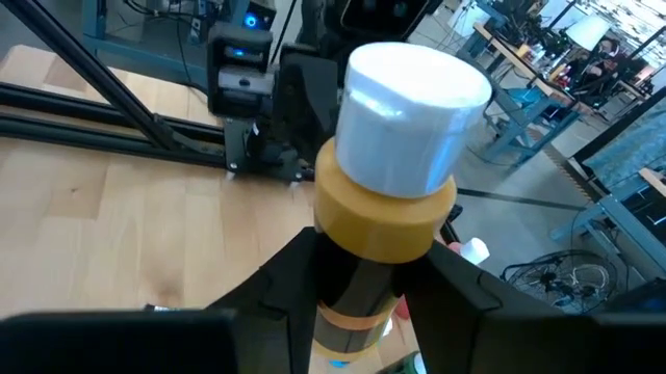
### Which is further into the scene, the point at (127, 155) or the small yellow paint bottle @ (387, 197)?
the point at (127, 155)

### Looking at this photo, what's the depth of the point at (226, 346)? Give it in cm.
3.5 centimetres

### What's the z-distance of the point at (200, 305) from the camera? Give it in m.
0.370 metres

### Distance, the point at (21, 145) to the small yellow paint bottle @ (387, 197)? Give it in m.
0.499 metres

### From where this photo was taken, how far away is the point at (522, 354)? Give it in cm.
4.8 centimetres

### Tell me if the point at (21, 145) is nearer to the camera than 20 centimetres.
no

